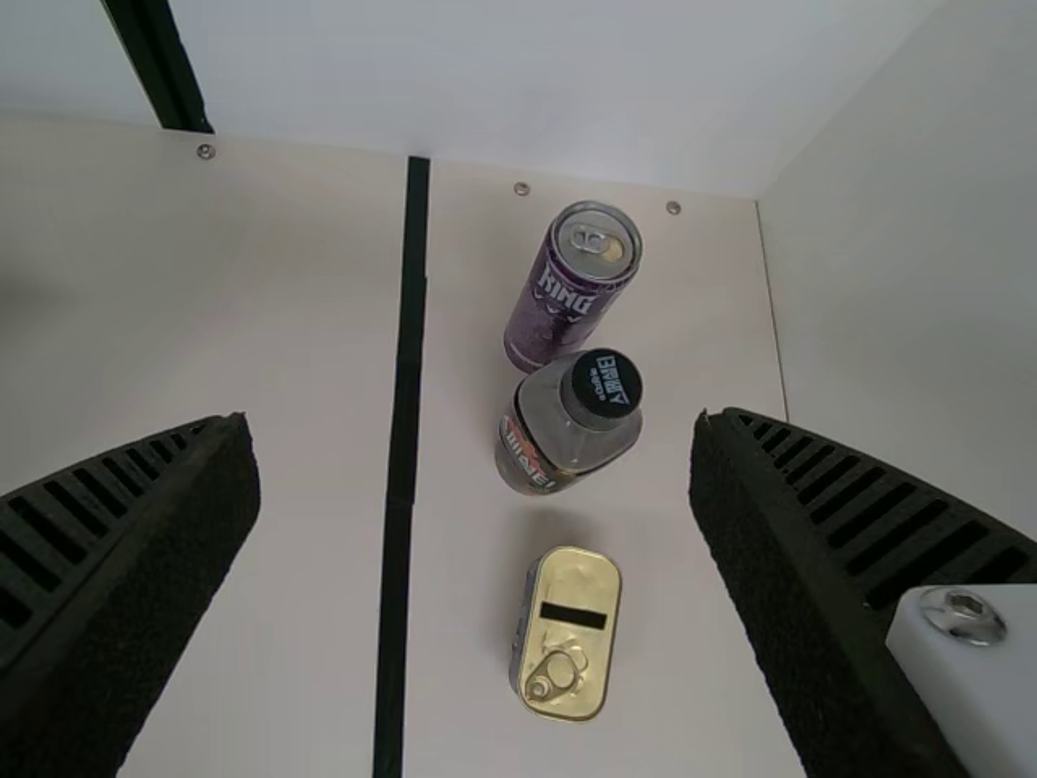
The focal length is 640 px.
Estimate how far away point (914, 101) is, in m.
0.418
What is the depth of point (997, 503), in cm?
34.9
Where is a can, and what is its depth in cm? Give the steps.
Pixel: (588, 258)
Endpoints: (533, 264), (604, 312)
Size in the image = √((604 - 533)² + (312 - 264)²) = 86 px
Actual size ≈ 5.2 cm
Depth = focal length × actual size / size in the image = 640 × 5.2 / 86 = 38.7 cm
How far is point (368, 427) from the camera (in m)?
0.458
